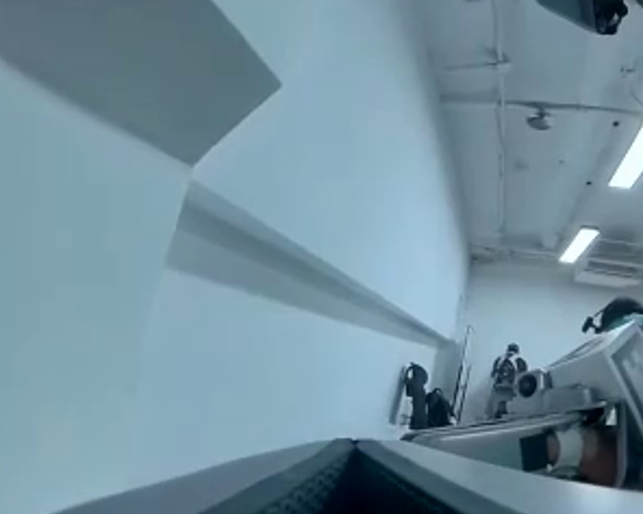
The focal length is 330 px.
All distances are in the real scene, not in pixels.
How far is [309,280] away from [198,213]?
1.801ft

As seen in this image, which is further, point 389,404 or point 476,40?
point 389,404

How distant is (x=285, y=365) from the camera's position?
3.658ft

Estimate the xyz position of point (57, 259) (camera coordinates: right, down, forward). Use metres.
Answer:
(-0.333, -0.003, 0.364)

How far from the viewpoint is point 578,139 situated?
2326 mm

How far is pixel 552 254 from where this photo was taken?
13.793ft

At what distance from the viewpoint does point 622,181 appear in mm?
2024

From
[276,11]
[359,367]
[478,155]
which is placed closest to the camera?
[276,11]

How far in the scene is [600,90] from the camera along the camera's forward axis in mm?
1746

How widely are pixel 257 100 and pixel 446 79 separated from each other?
213.5 cm

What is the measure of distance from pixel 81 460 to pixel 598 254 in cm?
555.2

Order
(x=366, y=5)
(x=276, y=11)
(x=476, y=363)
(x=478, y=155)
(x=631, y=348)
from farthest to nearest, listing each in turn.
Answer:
1. (x=476, y=363)
2. (x=478, y=155)
3. (x=366, y=5)
4. (x=276, y=11)
5. (x=631, y=348)

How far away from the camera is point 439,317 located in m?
2.849

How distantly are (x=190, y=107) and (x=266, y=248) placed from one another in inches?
21.82

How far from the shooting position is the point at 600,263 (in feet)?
12.792

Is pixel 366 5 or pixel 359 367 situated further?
pixel 359 367

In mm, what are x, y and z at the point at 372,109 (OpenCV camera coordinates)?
(195, -591, 1256)

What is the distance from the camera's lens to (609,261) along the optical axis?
3.741m

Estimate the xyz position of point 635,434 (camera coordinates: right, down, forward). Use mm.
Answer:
(193, 107, 134)

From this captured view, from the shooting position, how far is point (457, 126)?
2550 millimetres

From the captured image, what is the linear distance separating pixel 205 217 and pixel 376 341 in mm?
1374

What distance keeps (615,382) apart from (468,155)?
10.297 ft

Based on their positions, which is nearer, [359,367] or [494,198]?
[359,367]
